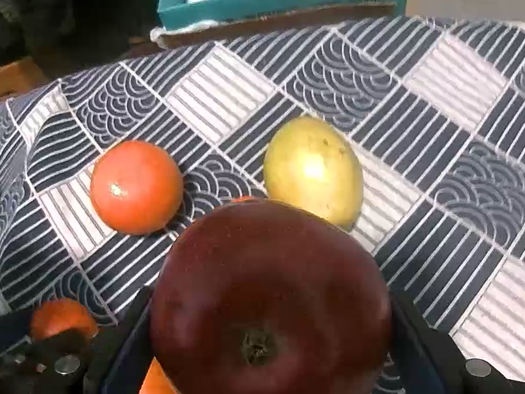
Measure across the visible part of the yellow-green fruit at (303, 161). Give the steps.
Physical size ≈ 6.2 cm
Edge pixels: (267, 147), (362, 186)
Apparent size = √((362 − 267)² + (186 − 147)²) = 103 px
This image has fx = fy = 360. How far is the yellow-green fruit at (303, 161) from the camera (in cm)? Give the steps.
Depth = focal length × physical size ÷ apparent size = 360 × 6.2 ÷ 103 = 21.7 cm
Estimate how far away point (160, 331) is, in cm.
8.5
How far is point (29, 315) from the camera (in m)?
0.193
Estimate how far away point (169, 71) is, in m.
0.316
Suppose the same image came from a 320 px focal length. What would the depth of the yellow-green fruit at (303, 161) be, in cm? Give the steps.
Depth = focal length × physical size ÷ apparent size = 320 × 6.2 ÷ 103 = 19.3 cm
